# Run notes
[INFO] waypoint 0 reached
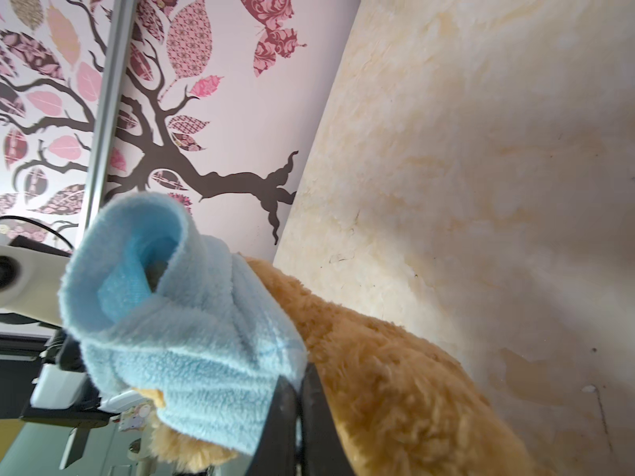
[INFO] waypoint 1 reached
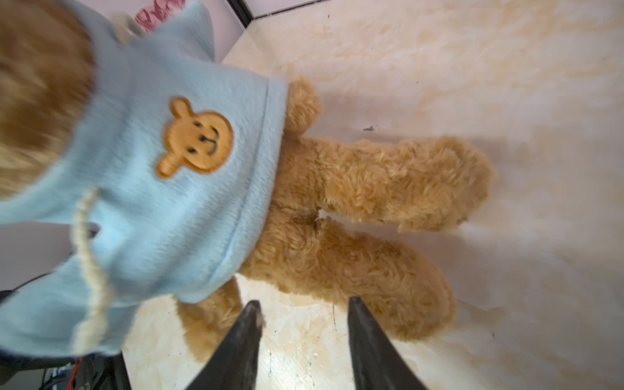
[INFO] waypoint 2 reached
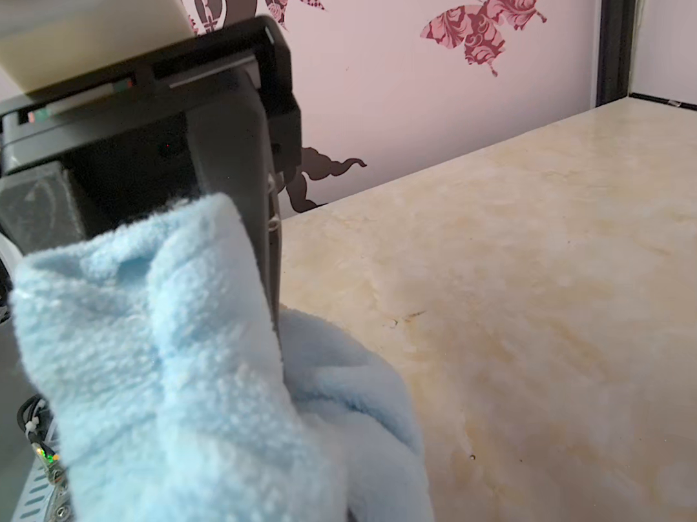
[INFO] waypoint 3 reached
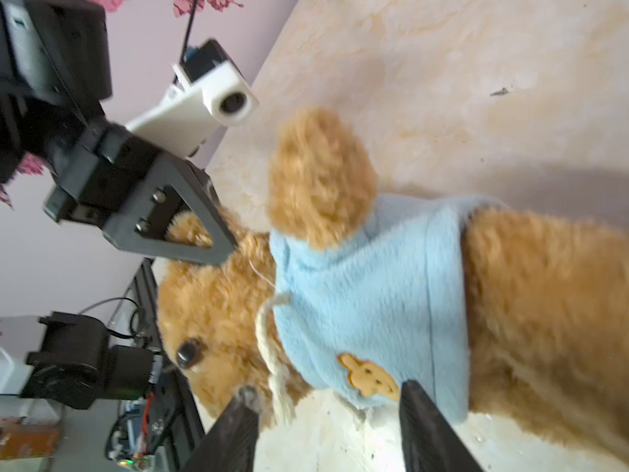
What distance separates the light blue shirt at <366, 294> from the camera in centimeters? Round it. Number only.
12

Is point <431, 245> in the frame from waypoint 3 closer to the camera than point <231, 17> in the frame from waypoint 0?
yes

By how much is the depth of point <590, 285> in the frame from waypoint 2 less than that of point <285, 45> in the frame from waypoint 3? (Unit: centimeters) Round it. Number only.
17

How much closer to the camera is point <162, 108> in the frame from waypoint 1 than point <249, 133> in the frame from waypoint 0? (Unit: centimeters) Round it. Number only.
55

